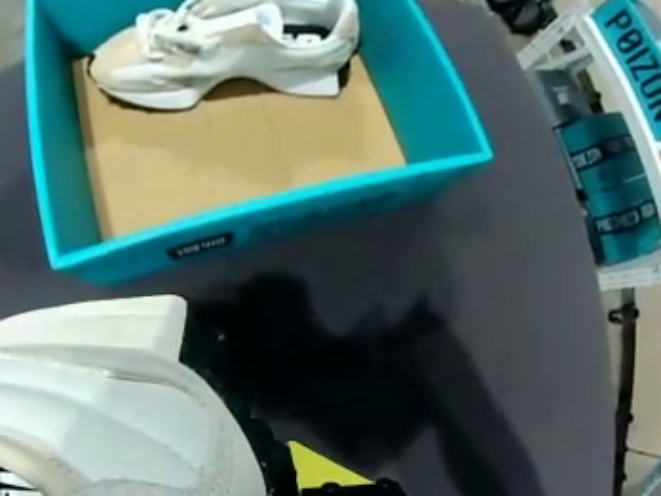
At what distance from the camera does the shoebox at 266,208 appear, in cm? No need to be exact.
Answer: 27 cm
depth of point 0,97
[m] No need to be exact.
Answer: 0.35 m
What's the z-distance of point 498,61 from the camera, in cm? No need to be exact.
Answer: 57 cm
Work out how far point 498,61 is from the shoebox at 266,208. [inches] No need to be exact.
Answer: 21 in
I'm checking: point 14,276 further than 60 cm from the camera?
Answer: No
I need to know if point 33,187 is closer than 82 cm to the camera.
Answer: Yes
